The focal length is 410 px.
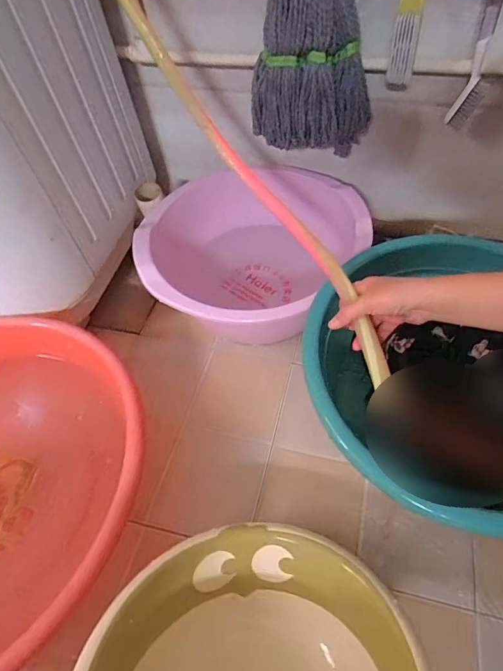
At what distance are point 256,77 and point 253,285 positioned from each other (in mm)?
369

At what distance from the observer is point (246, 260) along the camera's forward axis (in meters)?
0.853

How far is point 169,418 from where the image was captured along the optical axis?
0.739m

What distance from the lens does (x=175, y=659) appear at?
0.536 meters

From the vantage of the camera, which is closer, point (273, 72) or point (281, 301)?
point (273, 72)

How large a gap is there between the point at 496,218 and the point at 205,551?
0.837 m

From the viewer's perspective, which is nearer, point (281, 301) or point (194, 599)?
point (194, 599)

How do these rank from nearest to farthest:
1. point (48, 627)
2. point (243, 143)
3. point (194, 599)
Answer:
point (48, 627), point (194, 599), point (243, 143)

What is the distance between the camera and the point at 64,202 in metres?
0.629

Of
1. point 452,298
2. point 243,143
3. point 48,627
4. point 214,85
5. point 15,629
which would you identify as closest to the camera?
point 452,298

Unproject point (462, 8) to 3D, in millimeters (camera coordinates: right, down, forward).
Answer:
(303, -469, 531)

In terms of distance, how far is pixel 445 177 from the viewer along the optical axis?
78.9 cm

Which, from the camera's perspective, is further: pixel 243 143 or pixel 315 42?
pixel 243 143

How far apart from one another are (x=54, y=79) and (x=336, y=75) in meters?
0.401

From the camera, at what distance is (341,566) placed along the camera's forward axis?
48.6 centimetres

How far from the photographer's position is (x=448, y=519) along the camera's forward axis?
0.413m

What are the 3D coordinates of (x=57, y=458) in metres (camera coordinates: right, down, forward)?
(-0.292, 0.184, 0.672)

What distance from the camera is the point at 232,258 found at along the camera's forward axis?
846mm

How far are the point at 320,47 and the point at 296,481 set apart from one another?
0.630 m

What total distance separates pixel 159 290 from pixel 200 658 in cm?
48.1

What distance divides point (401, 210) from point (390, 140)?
18.0 cm

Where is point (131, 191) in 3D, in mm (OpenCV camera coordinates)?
(-221, -274, 778)

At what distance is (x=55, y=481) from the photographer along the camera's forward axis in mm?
649
